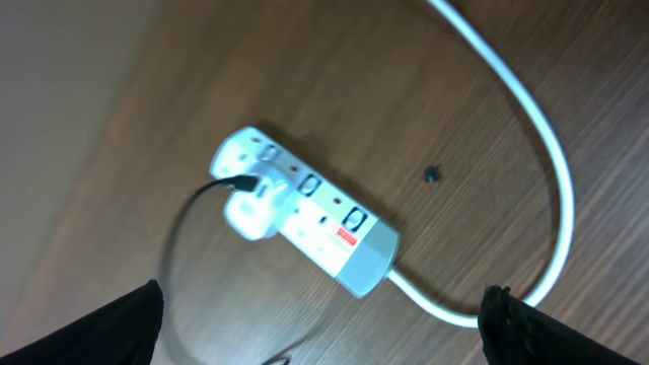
Could you work out how far sideways the hand must move to line up with the white adapter block at column 296, row 206? In cm, please. Answer in JSON. Positive means left.
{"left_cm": 2.5}
How much further along its pointing direction must the tool tip go to reach the level of the white adapter block at column 296, row 206? In cm, please. Answer in JSON.
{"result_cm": 20.2}
